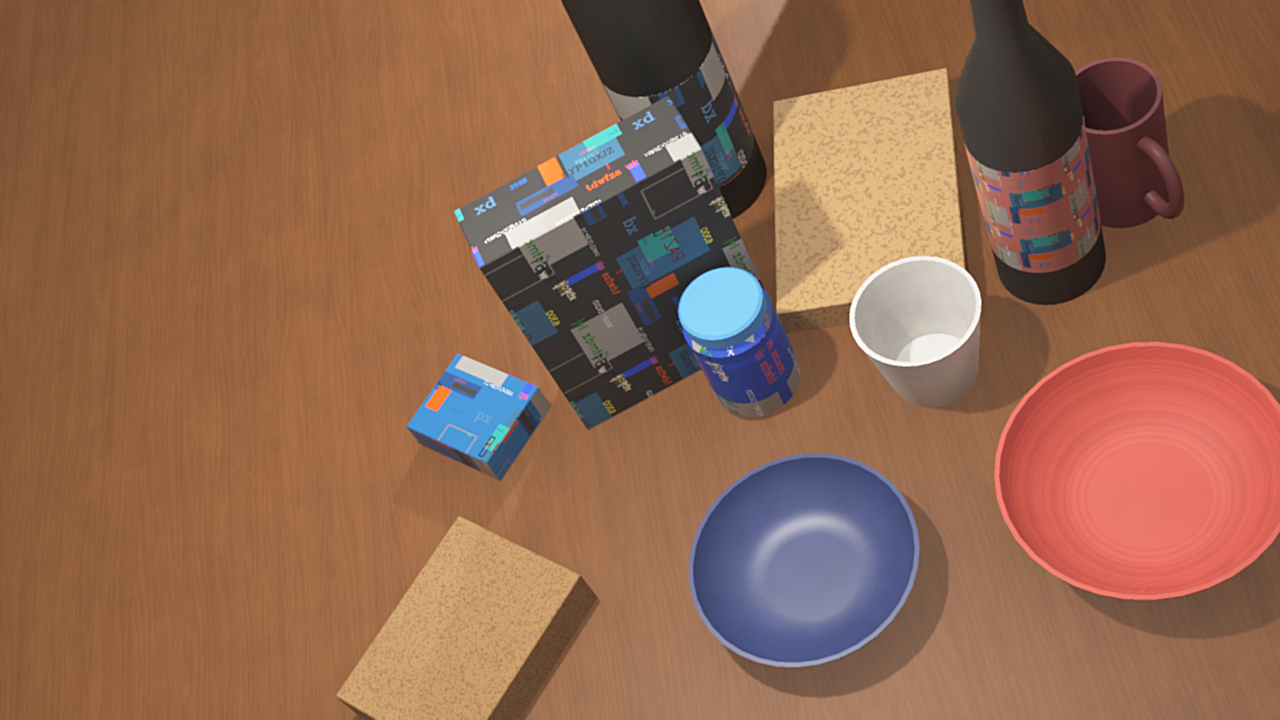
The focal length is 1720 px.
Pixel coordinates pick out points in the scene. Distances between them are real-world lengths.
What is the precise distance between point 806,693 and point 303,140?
28.60 inches

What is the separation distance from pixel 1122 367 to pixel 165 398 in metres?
0.769

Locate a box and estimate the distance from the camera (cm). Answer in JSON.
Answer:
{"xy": [608, 257], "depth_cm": 114.5}

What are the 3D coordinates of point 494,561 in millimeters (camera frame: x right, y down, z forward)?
(-101, 139, 1191)

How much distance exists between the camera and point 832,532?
115.8 cm

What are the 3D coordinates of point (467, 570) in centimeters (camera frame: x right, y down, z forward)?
(-12.0, 14.6, 119.4)

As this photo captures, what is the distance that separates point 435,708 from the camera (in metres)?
1.143

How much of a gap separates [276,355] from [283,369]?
1.8cm

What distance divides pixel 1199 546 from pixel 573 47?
2.315ft

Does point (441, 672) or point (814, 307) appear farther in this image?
point (814, 307)

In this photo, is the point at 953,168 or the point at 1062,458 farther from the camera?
the point at 953,168

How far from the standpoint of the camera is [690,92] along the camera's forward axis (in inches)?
48.24

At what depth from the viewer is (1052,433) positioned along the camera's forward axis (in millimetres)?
1130

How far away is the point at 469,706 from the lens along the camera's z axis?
1136 mm

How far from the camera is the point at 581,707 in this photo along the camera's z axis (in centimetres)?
115.1

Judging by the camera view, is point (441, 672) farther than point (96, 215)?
No

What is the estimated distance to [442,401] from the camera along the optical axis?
129.4 centimetres

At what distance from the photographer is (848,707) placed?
109.2cm
